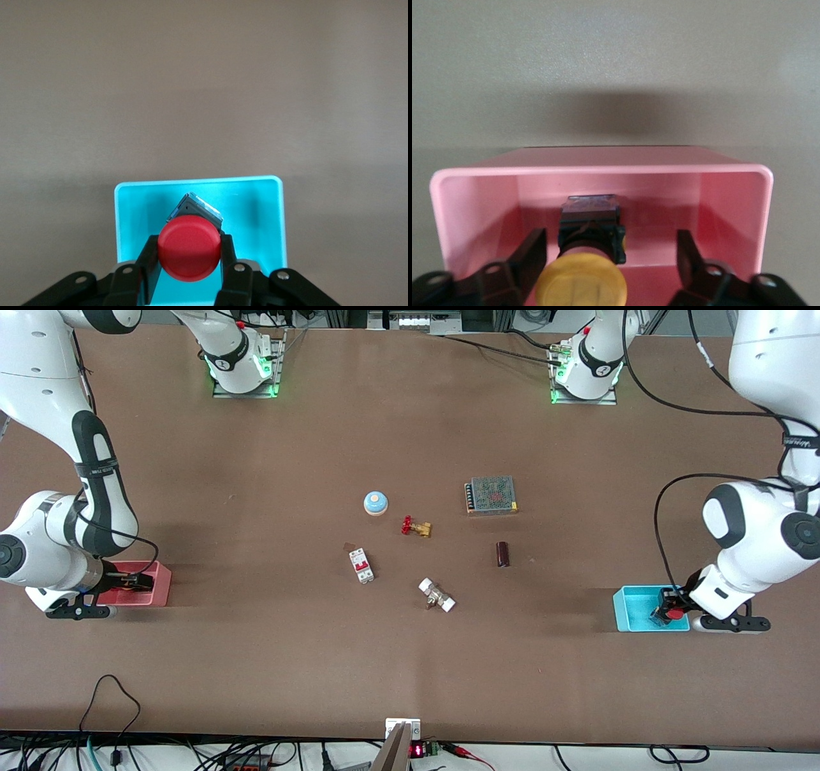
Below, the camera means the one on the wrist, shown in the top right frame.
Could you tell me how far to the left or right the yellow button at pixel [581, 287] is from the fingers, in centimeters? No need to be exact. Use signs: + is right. -1
